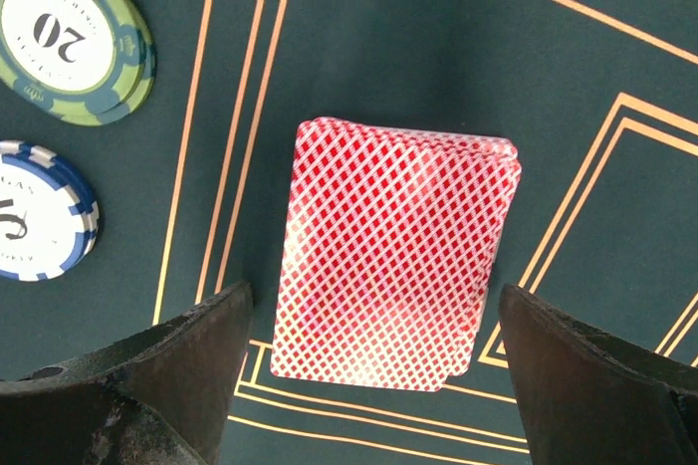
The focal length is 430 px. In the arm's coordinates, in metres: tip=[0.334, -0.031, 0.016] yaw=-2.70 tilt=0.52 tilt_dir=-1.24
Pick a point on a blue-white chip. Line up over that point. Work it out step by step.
Blue-white chip: at (19, 218)
Going straight down, the gripper lands at: (376, 293)
Error right in the picture: about -0.105 m
Error up in the picture: about 0.030 m
Picture right, in the arm's axes = (cos(yaw), sin(yaw)) = (cos(-2.70), sin(-2.70)) = (-0.904, -0.427)
Picture up, in the arm's axes = (-sin(yaw), cos(yaw)) = (0.427, -0.904)
Move = error right * picture right + error up * picture up = -0.105 * (-0.904, -0.427) + 0.030 * (0.427, -0.904) = (0.108, 0.018) m
Target = tip + move = (0.334, -0.031) + (0.108, 0.018) = (0.442, -0.013) m
Distance to move = sqrt(0.108^2 + 0.018^2) = 0.109 m
Lined up already (within 0.02 m)? 0.109 >= 0.02, so no
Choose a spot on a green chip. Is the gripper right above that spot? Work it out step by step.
Green chip: at (60, 45)
Going straight down, the gripper lands at: (376, 293)
Error right in the picture: about -0.083 m
Error up in the picture: about 0.077 m
Picture right, in the arm's axes = (cos(yaw), sin(yaw)) = (cos(-2.70), sin(-2.70)) = (-0.904, -0.427)
Picture up, in the arm's axes = (-sin(yaw), cos(yaw)) = (0.427, -0.904)
Move = error right * picture right + error up * picture up = -0.083 * (-0.904, -0.427) + 0.077 * (0.427, -0.904) = (0.108, -0.034) m
Target = tip + move = (0.334, -0.031) + (0.108, -0.034) = (0.442, -0.065) m
Distance to move = sqrt(0.108^2 + (-0.034)^2) = 0.113 m
Lined up (within 0.02 m)? 0.113 >= 0.02, so no
